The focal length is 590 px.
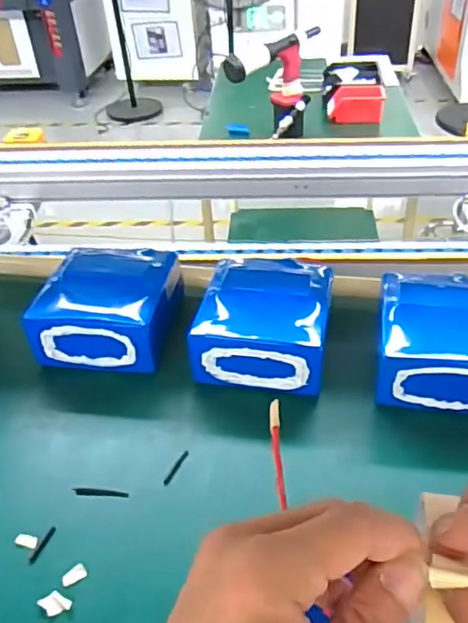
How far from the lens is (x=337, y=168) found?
1494mm

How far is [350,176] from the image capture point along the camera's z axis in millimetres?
1512

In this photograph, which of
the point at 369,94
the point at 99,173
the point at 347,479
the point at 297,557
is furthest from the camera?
the point at 99,173

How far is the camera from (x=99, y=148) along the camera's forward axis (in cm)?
159.7

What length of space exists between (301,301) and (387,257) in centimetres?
11.9

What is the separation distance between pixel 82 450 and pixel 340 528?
17.80 inches

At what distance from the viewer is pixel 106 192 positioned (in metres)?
1.634

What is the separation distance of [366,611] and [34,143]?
62.87 inches

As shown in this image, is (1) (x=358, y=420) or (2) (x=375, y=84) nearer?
(1) (x=358, y=420)

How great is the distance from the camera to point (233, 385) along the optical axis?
64.9 cm

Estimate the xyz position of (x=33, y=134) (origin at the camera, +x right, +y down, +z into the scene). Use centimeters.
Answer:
(-51.4, -45.6, 154.9)

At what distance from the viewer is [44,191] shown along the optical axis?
1573 millimetres

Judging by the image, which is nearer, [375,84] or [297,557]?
[297,557]

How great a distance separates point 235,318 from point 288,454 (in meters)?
0.156

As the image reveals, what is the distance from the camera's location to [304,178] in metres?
1.536

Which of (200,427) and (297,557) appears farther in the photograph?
(200,427)

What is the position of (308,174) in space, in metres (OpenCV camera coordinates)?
(0.199, -0.363, 1.551)

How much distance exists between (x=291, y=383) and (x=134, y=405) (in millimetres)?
176

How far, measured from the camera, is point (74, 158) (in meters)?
1.609

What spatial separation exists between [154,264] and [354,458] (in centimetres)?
31.7

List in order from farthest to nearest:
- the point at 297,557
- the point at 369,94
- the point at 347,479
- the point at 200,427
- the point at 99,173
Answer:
the point at 99,173, the point at 369,94, the point at 200,427, the point at 347,479, the point at 297,557

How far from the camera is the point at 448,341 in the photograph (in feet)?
1.879

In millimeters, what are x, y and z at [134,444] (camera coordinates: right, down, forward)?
(-101, 136, 607)
